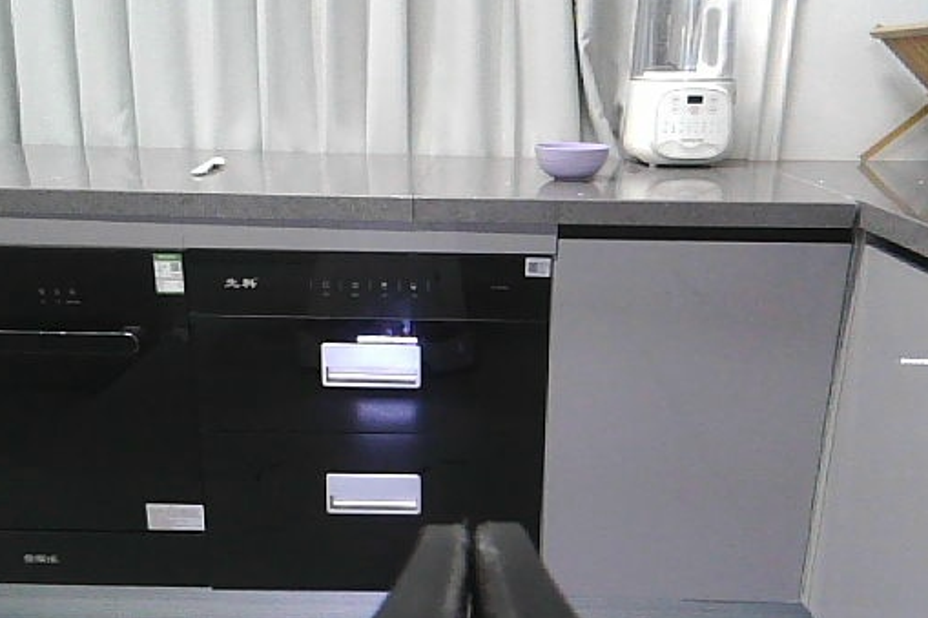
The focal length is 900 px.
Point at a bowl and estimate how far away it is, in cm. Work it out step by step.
Pixel: (571, 161)
Endpoints: (538, 161), (604, 161)
Size in the image = 604 - 538 = 66 px
Physical size: about 11.3 cm
Depth = focal length * physical size / size in the image = 900 * 11.3 / 66 = 154.1 cm
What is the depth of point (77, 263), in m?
1.438
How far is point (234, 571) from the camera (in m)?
1.632
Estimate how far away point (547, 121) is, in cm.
196.9
